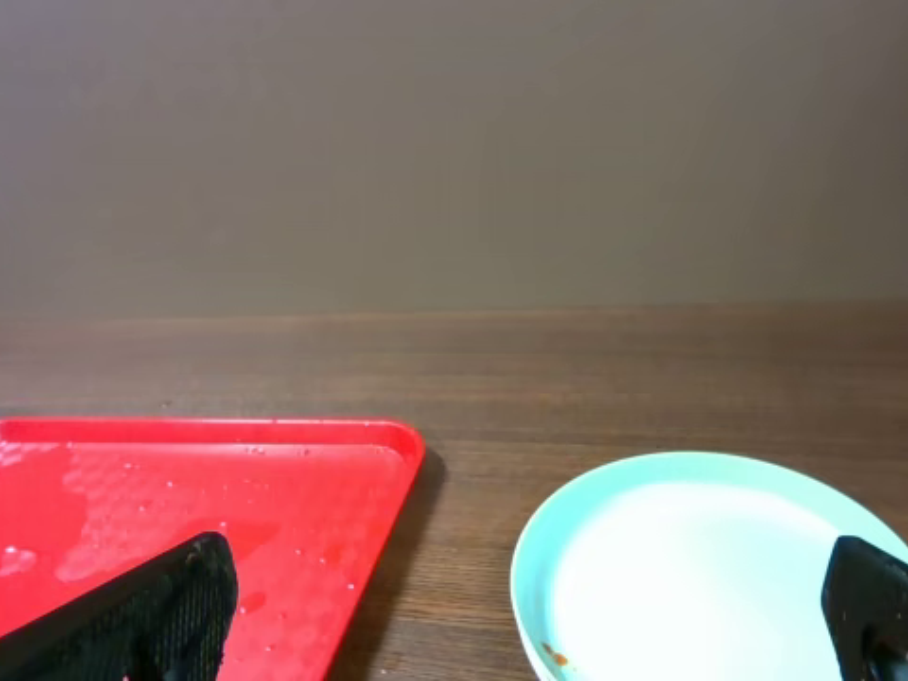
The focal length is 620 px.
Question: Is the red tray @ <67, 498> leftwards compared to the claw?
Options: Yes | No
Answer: Yes

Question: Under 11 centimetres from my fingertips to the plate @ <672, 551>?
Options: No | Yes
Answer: No

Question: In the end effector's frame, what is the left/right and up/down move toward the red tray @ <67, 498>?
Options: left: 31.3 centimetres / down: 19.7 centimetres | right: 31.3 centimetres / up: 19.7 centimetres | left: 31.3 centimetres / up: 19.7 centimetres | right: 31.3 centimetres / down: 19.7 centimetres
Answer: left: 31.3 centimetres / down: 19.7 centimetres

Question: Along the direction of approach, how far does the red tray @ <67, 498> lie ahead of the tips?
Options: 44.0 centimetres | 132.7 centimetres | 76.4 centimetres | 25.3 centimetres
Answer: 25.3 centimetres

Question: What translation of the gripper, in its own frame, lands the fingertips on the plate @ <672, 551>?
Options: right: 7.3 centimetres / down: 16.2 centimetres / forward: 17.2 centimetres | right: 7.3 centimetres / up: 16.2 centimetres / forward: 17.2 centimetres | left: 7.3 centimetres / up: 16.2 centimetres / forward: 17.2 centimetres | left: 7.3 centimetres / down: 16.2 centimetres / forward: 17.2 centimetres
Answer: right: 7.3 centimetres / down: 16.2 centimetres / forward: 17.2 centimetres

